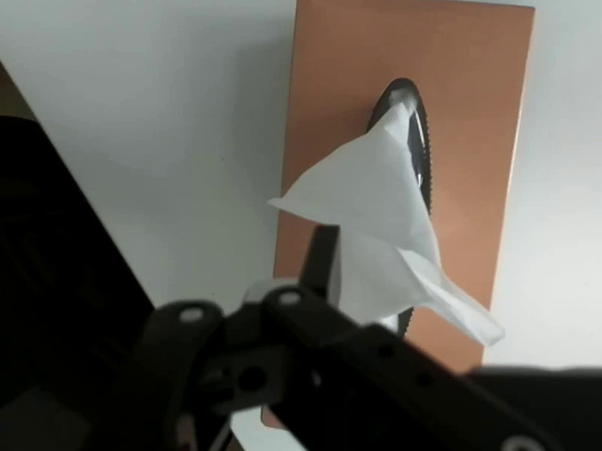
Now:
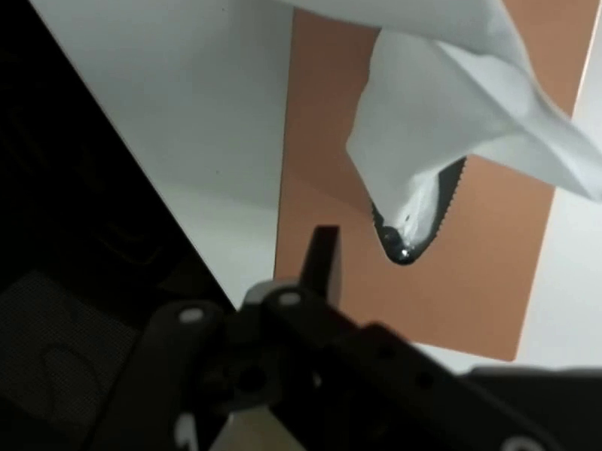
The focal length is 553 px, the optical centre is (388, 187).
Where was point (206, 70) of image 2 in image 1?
[207, 209]
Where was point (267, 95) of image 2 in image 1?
[260, 229]
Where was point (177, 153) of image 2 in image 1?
[180, 280]
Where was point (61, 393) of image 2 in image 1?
out of view
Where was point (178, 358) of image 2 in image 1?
on the gripper
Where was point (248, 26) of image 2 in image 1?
[244, 173]
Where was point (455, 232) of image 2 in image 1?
hidden
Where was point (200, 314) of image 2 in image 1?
on the gripper
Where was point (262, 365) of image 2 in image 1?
on the gripper
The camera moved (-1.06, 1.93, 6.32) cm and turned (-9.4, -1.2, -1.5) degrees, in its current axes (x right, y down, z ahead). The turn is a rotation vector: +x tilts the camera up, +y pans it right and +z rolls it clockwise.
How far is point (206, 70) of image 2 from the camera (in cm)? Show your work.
Same point in image 1: (207, 209)
Lens distortion: small
With the camera's turn undone = (207, 209) rotated by (9.4, 1.2, 1.5) degrees = (219, 113)
Shift in y = 113 - 70 = 43 px
Pixels from centre = 113 - 187 = -74 px
Depth = (focal length * move down - pixels from centre * move ahead) / shift = (553 * 1.93 - (-74) * 6.32) / 43 = (1067.29 - (-467.68)) / 43 = 1534.97 / 43 = 35.7 cm
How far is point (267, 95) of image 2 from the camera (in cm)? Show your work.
Same point in image 1: (260, 229)
Lens distortion: small
With the camera's turn undone = (260, 229) rotated by (9.4, 1.2, 1.5) degrees = (272, 135)
Shift in y = 135 - 95 = 40 px
Pixels from centre = 135 - 187 = -52 px
Depth = (focal length * move down - pixels from centre * move ahead) / shift = (553 * 1.93 - (-52) * 6.32) / 40 = (1067.29 - (-328.64)) / 40 = 1395.93 / 40 = 34.9 cm
